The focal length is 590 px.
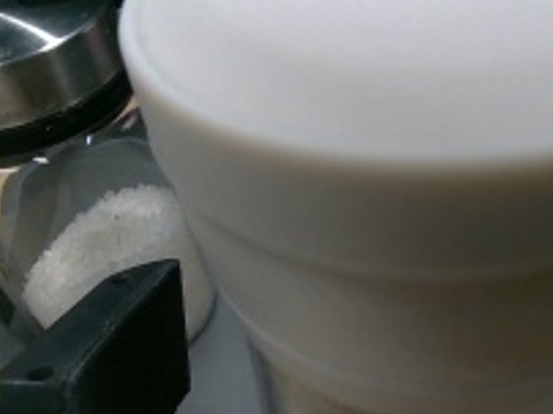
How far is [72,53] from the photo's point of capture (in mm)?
136

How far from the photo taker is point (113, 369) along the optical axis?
7.5 centimetres

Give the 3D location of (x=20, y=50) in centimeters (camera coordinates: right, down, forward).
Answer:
(-5.1, -3.1, 13.1)

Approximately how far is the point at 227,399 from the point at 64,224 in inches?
2.87

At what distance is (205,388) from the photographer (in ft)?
0.617

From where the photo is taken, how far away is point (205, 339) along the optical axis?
7.89 inches

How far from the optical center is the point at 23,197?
14.7 centimetres

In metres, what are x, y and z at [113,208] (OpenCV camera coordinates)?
(-0.041, 0.001, 0.157)

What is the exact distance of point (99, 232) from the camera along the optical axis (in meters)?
0.159

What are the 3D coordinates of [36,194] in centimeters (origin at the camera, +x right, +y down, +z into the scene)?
(-5.5, -0.2, 14.7)

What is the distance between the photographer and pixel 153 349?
0.086 m

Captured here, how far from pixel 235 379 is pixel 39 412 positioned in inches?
5.00

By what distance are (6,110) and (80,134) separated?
1.6cm

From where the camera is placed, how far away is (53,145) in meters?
0.142

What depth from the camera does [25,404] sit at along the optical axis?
0.219 ft
